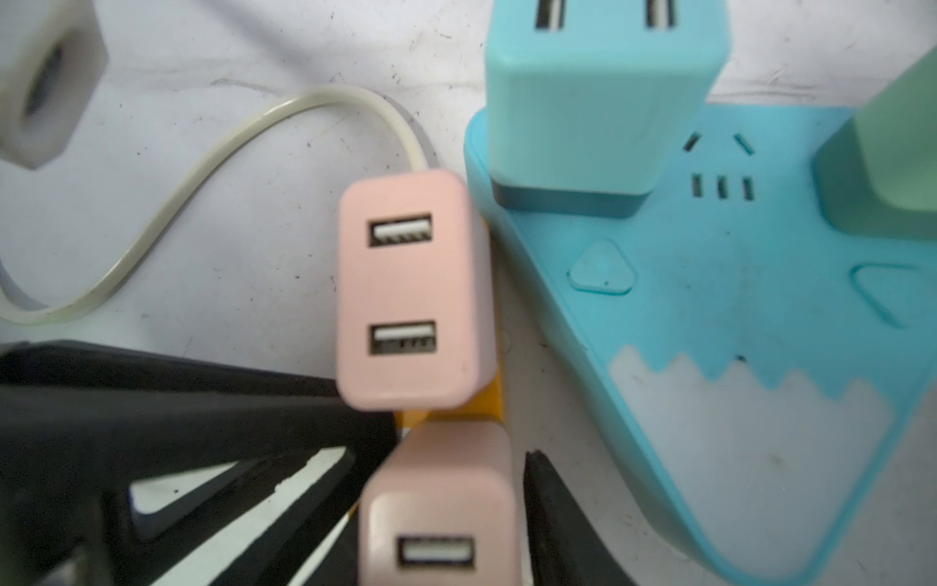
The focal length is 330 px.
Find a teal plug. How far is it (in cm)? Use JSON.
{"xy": [600, 72], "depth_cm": 5.8}
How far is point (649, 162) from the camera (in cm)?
7.3
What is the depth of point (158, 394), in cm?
6.2
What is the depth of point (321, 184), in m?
0.15
